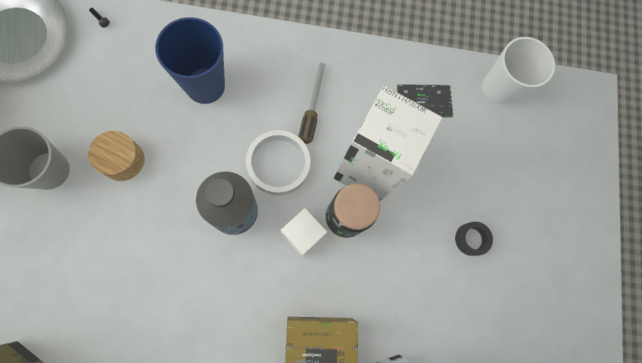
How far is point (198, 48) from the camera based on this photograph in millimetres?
618

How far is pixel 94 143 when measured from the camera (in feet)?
1.95

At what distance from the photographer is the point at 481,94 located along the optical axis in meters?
0.70

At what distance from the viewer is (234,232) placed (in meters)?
0.59

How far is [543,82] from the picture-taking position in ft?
2.01

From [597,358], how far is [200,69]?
712 millimetres

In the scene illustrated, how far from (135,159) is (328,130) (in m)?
0.27

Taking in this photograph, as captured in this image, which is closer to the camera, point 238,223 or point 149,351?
point 238,223

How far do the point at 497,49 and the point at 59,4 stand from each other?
1.32 m

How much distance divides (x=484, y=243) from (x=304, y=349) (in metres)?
0.30

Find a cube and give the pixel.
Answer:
[303,231]

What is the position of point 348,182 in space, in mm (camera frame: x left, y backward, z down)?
(-39, -628, 2)

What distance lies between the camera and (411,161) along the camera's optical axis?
0.47 meters

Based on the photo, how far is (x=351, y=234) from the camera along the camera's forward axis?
58.4 cm

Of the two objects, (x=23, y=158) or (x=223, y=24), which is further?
(x=223, y=24)

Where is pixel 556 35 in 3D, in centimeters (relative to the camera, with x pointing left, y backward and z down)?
(-82.1, -154.1, -51.0)

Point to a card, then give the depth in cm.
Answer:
(430, 97), 69.1 cm

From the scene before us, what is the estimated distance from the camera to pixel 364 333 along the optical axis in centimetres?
60.9

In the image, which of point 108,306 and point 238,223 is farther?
point 108,306
